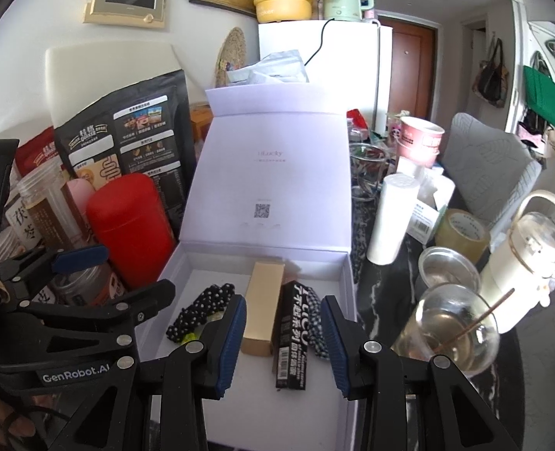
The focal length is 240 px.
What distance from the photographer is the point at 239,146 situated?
0.34m

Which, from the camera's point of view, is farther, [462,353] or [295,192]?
[295,192]

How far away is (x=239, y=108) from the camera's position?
357mm

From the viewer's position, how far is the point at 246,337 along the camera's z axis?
204 millimetres

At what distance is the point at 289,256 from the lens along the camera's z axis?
289mm

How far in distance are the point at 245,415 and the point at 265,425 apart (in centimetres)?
2.2

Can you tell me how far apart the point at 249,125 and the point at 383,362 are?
0.36m

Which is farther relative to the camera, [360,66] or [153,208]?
[360,66]

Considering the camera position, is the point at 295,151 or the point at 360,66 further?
the point at 360,66

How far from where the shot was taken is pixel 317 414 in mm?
175

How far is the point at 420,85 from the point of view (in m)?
2.62

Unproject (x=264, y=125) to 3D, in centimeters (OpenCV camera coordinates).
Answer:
(-2.1, -15.7, 35.0)

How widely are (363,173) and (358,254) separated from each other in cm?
21.3

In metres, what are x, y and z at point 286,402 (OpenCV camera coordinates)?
(0.008, 0.173, 0.186)

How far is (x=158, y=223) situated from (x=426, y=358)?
306 millimetres

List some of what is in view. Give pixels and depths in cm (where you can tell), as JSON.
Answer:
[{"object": "gold carton", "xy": [263, 307], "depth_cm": 23.0}, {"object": "red canister", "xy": [130, 222], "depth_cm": 23.0}, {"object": "white cylinder", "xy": [391, 218], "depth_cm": 28.0}, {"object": "stick", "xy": [475, 323], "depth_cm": 14.0}, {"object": "tape roll", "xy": [462, 230], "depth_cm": 32.6}, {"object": "white kettle", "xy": [532, 253]}]

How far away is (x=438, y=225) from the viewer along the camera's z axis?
0.34 metres

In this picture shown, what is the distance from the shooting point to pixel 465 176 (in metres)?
0.52
